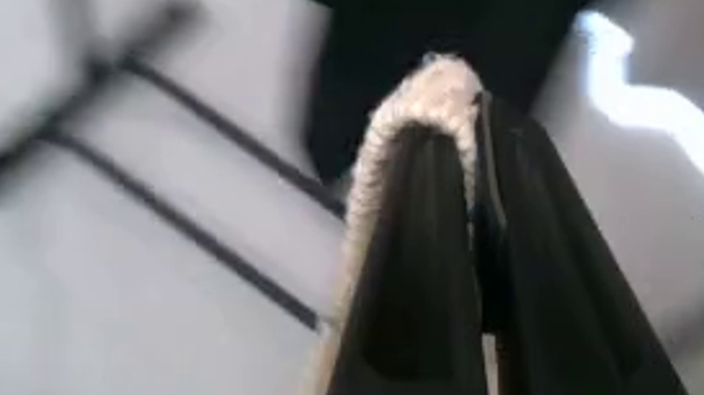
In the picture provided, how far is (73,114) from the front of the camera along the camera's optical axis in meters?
1.053

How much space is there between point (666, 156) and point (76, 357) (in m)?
0.874

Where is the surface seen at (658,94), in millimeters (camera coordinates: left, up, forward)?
(-494, 166, 1302)

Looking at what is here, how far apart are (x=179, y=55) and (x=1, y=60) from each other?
0.735 ft

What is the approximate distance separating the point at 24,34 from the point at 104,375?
466 millimetres

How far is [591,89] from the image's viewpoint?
4.206 feet

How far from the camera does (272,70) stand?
1156 millimetres

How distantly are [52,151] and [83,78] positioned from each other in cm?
10.2

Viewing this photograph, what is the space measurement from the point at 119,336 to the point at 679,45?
0.929m

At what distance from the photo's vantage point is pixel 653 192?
1.207m

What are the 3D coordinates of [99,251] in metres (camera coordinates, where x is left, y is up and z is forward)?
(0.298, -0.063, 1.007)

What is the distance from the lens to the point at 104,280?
993mm

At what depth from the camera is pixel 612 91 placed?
1.289m

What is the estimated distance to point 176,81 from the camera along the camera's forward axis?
3.678 feet

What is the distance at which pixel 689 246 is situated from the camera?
1.170 meters

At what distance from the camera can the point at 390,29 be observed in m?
0.643

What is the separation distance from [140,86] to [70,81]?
87 millimetres

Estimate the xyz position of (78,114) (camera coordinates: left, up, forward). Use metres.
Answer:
(0.344, 0.106, 1.064)
